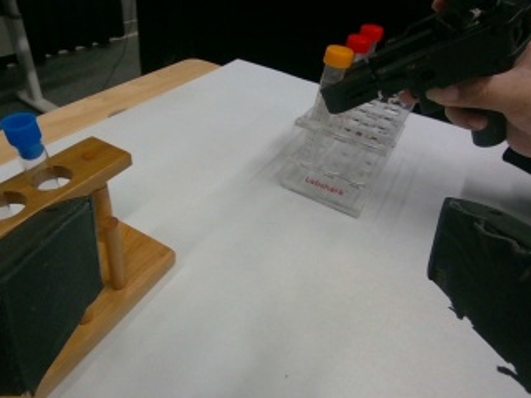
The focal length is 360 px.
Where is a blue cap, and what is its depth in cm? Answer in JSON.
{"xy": [19, 123], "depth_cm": 17.9}
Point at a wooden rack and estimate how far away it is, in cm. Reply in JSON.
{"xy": [136, 257], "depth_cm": 25.3}
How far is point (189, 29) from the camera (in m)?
1.438
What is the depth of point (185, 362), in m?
0.214
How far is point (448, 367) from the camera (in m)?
0.225
